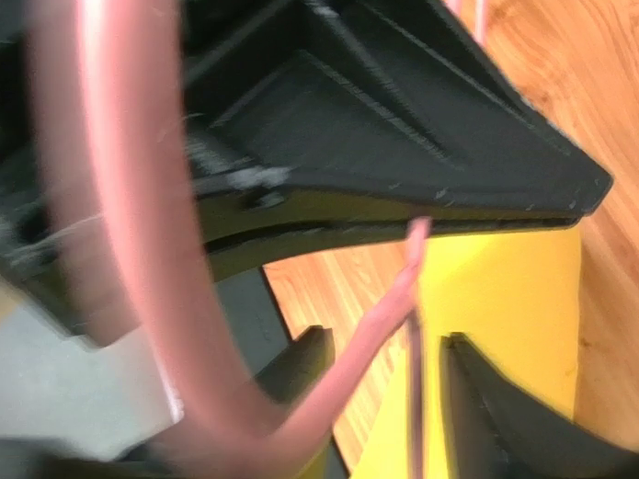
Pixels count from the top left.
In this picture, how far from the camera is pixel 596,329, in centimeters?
40.8 cm.
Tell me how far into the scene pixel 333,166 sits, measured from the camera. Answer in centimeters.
12.4 cm.
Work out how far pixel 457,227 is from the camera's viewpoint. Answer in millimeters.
139 mm.
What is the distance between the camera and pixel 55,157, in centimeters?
10.9 cm.
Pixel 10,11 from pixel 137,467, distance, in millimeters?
84 mm.
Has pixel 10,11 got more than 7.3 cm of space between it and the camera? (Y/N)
Y.
